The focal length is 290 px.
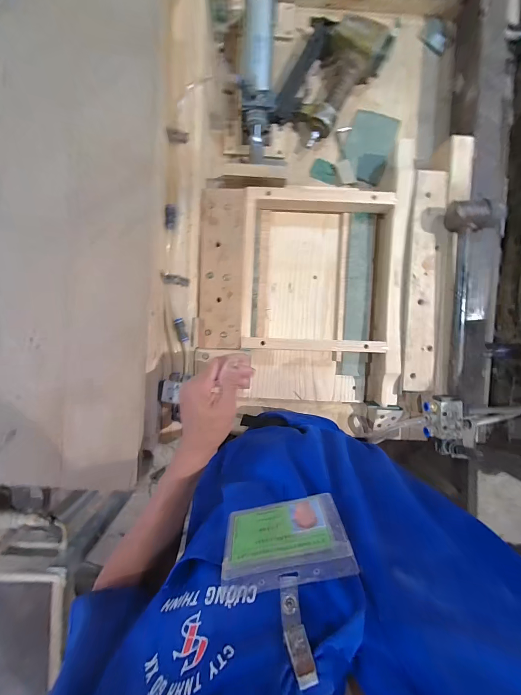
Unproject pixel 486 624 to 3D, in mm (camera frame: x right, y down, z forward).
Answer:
(146, 179, 187)

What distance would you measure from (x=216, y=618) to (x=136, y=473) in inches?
11.55

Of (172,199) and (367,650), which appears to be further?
(172,199)

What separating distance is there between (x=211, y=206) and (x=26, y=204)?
0.280 m

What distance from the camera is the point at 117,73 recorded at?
0.414 metres

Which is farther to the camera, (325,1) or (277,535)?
(325,1)

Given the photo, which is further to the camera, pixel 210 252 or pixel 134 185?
pixel 210 252

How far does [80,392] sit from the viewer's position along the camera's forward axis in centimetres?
44.0

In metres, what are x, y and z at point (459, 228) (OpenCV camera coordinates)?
(0.343, -0.205, 0.498)

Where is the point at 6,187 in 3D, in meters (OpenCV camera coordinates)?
(-0.378, -0.239, 0.430)

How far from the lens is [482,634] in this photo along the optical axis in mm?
181

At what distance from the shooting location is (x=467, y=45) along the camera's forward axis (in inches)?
21.70

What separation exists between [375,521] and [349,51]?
76.1 cm

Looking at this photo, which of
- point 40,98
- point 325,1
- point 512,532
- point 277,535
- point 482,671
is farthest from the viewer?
point 512,532

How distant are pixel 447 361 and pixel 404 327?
0.308 feet

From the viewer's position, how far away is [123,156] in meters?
0.427

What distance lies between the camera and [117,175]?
43.0 centimetres

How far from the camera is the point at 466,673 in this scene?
0.164 meters

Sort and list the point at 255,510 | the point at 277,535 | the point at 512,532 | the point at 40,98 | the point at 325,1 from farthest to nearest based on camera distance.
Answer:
the point at 512,532 → the point at 325,1 → the point at 40,98 → the point at 255,510 → the point at 277,535

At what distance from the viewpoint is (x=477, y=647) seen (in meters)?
0.175

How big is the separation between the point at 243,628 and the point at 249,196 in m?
0.563

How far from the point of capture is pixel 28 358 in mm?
432

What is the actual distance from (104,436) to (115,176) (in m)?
0.395
